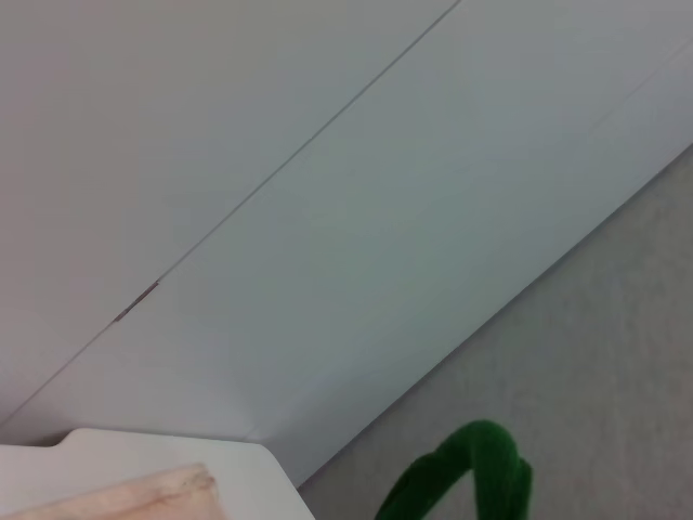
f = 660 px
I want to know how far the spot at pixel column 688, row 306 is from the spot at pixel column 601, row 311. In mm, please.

127

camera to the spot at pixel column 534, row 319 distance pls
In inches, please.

44.9

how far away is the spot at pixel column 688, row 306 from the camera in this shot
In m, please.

1.051

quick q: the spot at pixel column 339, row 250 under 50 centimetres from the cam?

No.

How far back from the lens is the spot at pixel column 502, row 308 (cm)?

115.4

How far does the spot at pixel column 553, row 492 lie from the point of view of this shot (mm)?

1064

